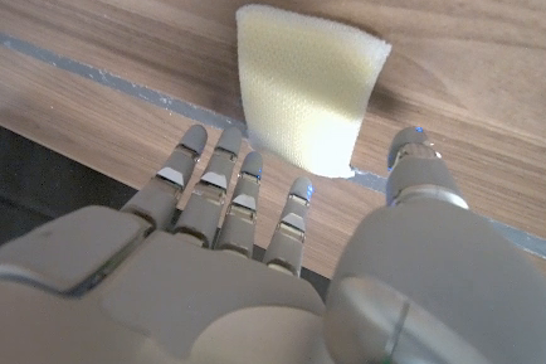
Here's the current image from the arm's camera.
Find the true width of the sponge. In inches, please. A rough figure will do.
3
